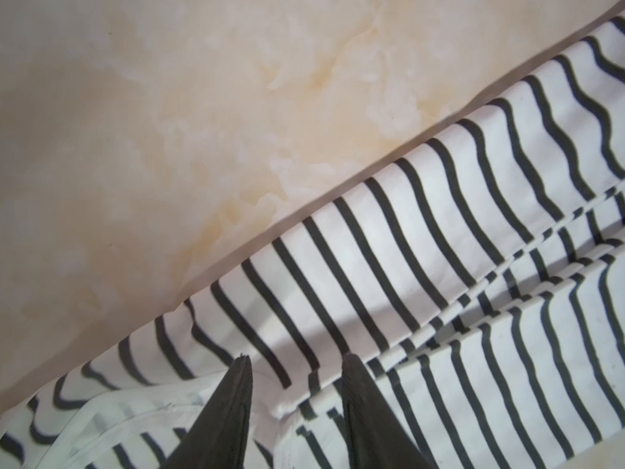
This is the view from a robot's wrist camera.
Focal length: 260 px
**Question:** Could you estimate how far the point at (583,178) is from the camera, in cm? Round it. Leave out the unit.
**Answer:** 15

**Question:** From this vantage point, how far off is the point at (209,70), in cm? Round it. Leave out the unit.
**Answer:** 12

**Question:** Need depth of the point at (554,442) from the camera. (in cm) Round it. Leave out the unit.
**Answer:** 17

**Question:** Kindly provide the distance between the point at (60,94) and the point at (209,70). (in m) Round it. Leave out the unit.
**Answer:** 0.07

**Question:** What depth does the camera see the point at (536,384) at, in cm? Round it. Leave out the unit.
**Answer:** 17

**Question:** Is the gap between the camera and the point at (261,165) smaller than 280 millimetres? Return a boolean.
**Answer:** true

